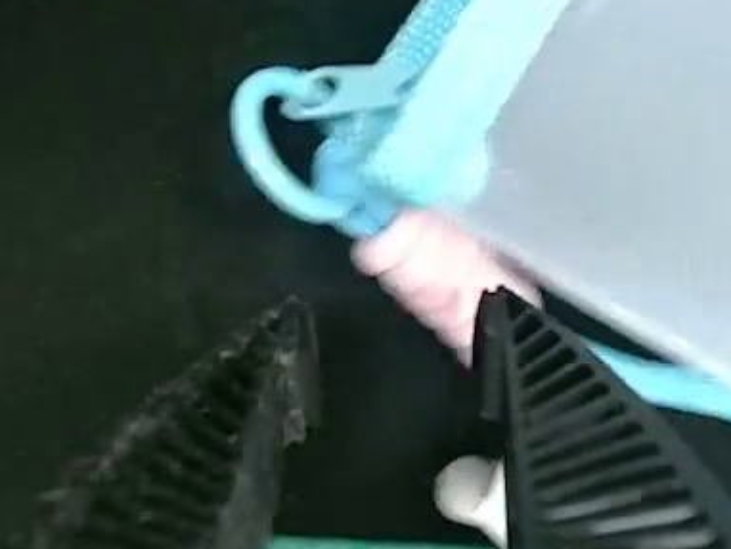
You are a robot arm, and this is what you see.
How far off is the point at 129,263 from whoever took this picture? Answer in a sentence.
The camera is 14.1 cm from the point at 129,263.
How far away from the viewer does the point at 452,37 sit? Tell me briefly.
Close to 12.1 cm.
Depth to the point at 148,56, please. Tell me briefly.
About 12.7 cm.
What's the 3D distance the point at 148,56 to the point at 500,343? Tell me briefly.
Just about 6.6 cm.
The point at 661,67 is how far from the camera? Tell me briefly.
13.7 cm from the camera.
